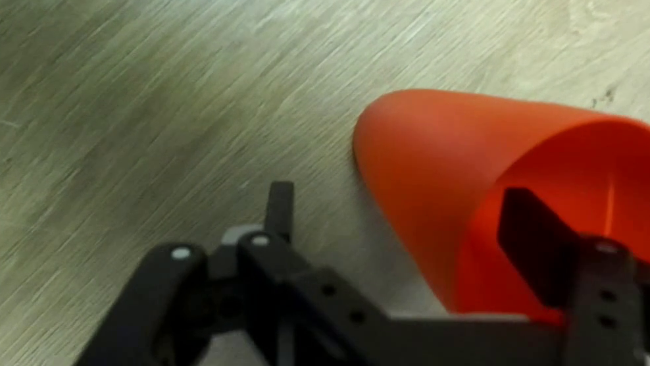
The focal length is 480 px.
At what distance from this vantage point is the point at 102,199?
0.233 meters

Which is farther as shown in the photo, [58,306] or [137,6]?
[58,306]

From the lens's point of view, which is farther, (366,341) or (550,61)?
(550,61)

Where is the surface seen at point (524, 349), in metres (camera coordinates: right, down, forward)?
(0.036, 0.030, 0.091)

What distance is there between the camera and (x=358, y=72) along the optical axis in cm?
24.7

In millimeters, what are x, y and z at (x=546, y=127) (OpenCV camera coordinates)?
(58, -15, 131)

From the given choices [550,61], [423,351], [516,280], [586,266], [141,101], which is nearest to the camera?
[423,351]

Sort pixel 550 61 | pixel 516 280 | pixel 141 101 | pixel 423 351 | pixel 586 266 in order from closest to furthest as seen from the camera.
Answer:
pixel 423 351 → pixel 586 266 → pixel 516 280 → pixel 141 101 → pixel 550 61

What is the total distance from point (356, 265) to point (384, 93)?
10.2 cm

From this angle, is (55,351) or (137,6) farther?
(55,351)

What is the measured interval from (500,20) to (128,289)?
0.770ft

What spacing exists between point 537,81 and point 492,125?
0.154 meters

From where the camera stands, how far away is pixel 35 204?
0.225 m

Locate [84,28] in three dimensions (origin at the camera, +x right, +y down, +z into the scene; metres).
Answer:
(-0.107, -0.069, 0.207)

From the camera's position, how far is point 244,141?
0.243m

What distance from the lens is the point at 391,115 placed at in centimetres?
21.4

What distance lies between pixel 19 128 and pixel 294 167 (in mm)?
131

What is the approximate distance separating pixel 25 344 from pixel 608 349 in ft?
0.877

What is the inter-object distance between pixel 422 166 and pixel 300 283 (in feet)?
0.257

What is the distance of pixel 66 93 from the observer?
0.213 meters

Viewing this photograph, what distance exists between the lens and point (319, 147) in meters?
0.255

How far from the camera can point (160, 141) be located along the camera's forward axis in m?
0.232

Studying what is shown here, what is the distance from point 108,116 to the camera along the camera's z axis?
22.1 centimetres
